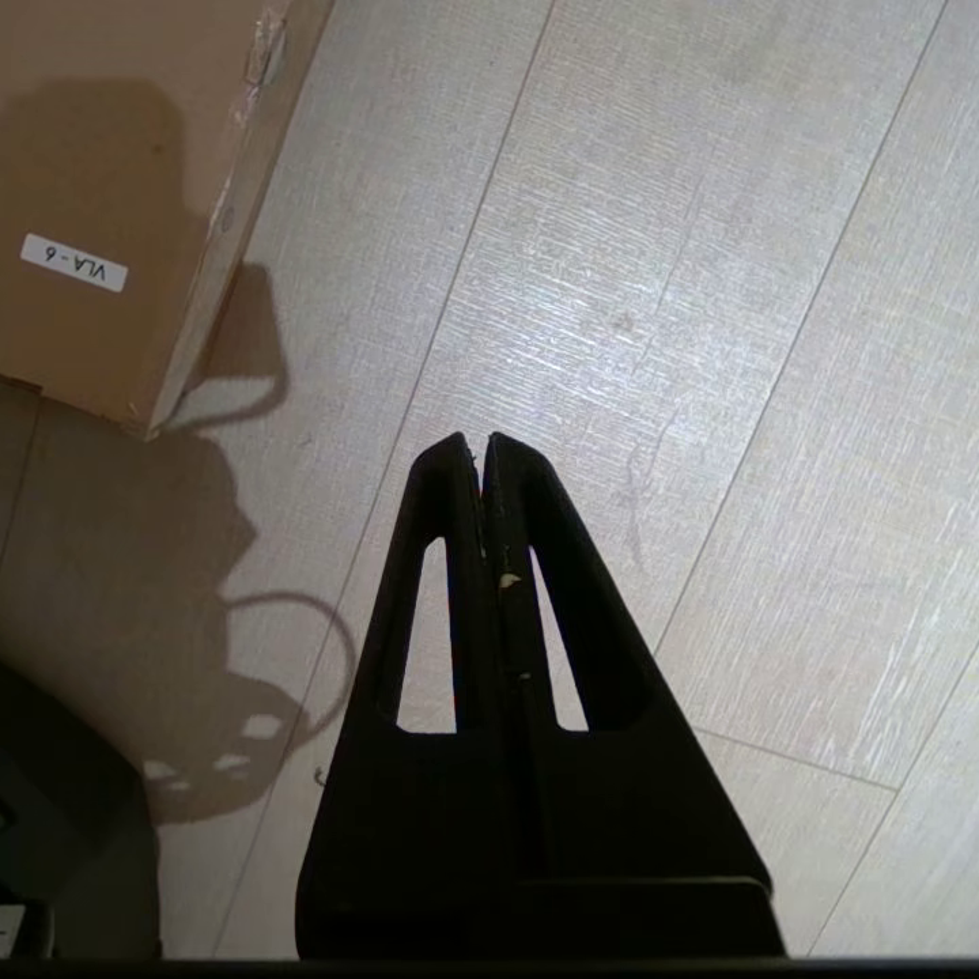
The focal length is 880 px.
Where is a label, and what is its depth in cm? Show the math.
Pixel: (75, 263)
Opposite edges: (22, 245), (125, 281)
Size in the image = √((125 - 22)² + (281 - 245)²) = 109 px
Actual size ≈ 4.1 cm
Depth = focal length × actual size / size in the image = 880 × 4.1 / 109 = 33.1 cm
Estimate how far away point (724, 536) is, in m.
0.52
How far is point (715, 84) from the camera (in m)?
0.45
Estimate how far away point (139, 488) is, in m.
0.51
